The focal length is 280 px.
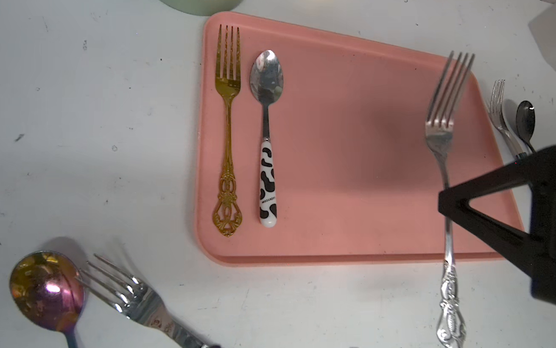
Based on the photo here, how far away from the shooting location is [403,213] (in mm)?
309

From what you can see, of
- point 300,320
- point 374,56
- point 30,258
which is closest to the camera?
point 30,258

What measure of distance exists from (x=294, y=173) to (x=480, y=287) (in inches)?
9.39

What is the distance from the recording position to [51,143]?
0.252 metres

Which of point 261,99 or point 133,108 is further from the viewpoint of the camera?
point 261,99

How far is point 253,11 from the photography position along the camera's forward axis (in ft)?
1.217

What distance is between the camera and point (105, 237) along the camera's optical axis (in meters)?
0.233

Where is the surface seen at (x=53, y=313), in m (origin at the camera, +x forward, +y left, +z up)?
(0.194, 0.153, -0.090)

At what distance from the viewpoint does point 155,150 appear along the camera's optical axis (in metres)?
0.271

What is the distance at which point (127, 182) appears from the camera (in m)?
0.254

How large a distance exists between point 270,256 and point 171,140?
0.138 meters

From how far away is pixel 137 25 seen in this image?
32.0 cm

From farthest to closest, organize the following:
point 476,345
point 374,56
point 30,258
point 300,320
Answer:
1. point 374,56
2. point 476,345
3. point 300,320
4. point 30,258

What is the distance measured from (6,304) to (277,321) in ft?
0.646

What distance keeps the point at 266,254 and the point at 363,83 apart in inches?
9.42

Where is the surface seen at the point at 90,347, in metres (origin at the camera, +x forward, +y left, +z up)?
(0.203, 0.135, -0.119)

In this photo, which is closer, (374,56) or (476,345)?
(476,345)

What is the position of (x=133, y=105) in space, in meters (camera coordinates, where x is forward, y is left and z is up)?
(0.283, 0.137, 0.059)

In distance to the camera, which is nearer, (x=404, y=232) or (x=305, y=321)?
(x=305, y=321)

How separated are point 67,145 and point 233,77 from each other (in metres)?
0.165

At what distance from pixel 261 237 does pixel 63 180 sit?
0.171 m

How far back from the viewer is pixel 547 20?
13.4cm

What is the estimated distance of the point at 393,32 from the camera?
42.7cm
